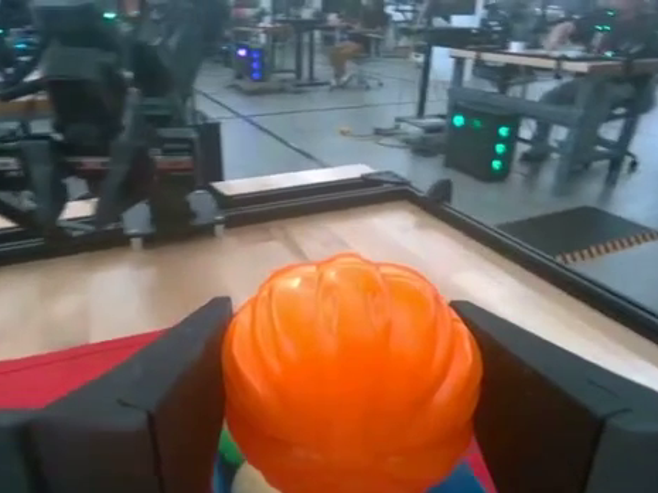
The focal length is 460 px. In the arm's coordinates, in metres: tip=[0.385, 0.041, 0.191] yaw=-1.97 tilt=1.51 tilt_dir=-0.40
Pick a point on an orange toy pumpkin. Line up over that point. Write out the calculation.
Orange toy pumpkin: pixel (351, 376)
Spot straight below the gripper: below the image
Gap right in the image ≈ 0.000 m
Gap up in the image ≈ -0.030 m (measured parallel to the ground, though from here the point appears above the landing spot)
Image right, in the arm's axes = (cos(yaw), sin(yaw)) = (cos(-1.97), sin(-1.97)) = (-0.389, -0.921)
Image up, in the arm's axes = (-sin(yaw), cos(yaw)) = (0.921, -0.389)
Move = gap right × image right + gap up × image up = 0.000 × (-0.389, -0.921) + (-0.030) × (0.921, -0.389) = (-0.028, 0.012) m
Goal = tip + move = (0.385, 0.041) + (-0.028, 0.012) = (0.357, 0.053) m
Length of the move = √((-0.028)² + 0.012²) = 0.030 m
Lined up before moving (within 0.02 m)? 0.030 ≥ 0.02, so no
